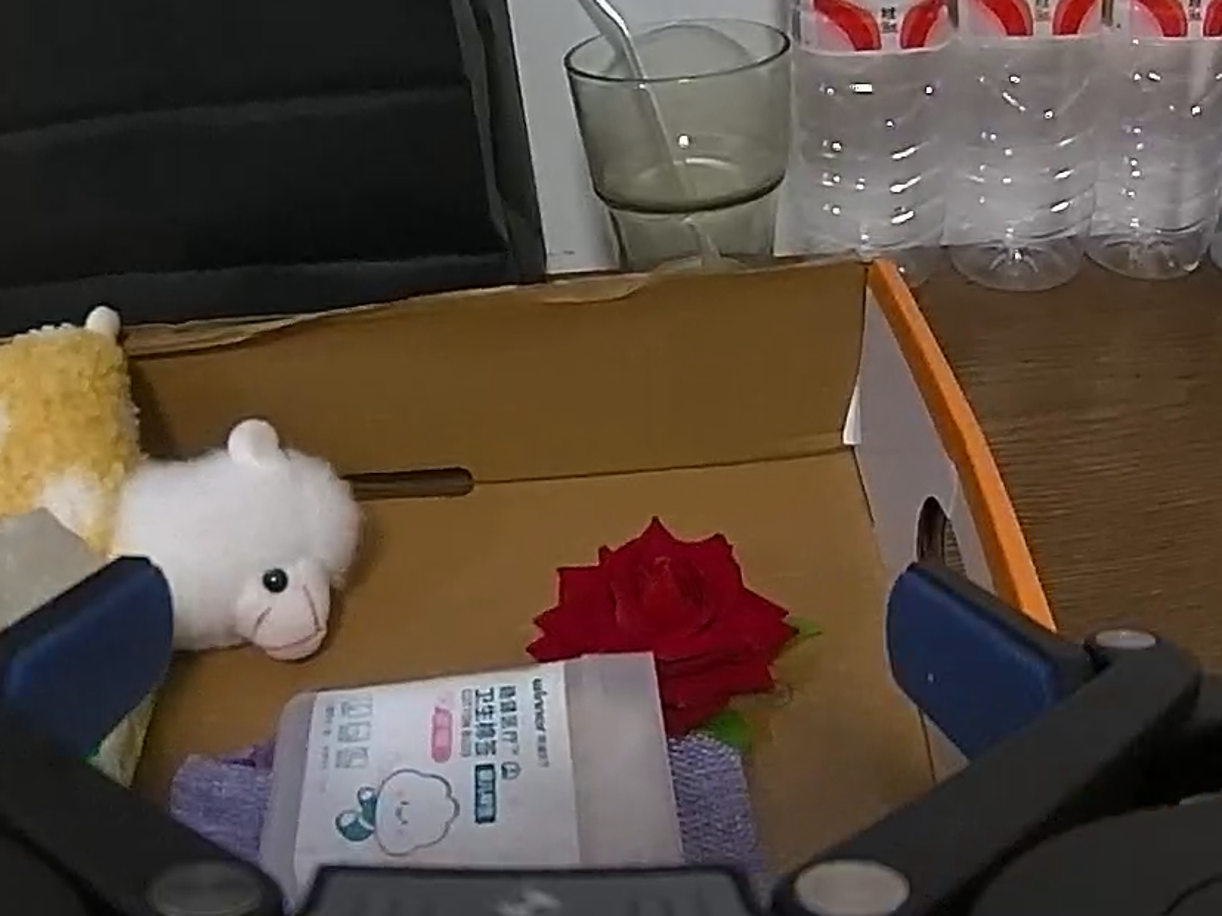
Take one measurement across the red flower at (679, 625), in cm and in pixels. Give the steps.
Real span ≈ 5.9 cm
Opposite edges: (575, 567), (774, 679)
Span in the image = √((774 − 575)² + (679 − 567)²) = 228 px
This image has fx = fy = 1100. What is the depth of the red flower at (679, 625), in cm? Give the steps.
Depth = focal length × real span ÷ span in the image = 1100 × 5.9 ÷ 228 = 28.5 cm
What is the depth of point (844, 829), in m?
0.230
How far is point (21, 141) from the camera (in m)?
0.386
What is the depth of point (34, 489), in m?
0.291
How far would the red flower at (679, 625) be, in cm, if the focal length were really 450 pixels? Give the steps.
Depth = focal length × real span ÷ span in the image = 450 × 5.9 ÷ 228 = 11.6 cm
